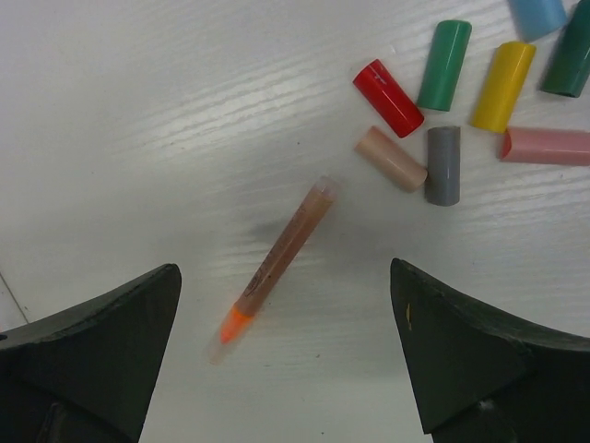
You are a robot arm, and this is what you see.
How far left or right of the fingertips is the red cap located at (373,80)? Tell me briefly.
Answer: Estimate: 3.5 centimeters right.
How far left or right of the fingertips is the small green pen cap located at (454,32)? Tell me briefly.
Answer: Estimate: 6.2 centimeters right.
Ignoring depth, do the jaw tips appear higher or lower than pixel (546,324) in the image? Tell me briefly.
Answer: The jaw tips are higher in the image.
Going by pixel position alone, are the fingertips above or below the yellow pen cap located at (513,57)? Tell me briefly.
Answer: In the frame, the fingertips are below the yellow pen cap located at (513,57).
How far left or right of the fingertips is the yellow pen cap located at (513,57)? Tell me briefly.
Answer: Estimate: 8.2 centimeters right.
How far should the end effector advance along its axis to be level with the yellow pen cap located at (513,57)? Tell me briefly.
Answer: That'd be 4.5 centimeters.
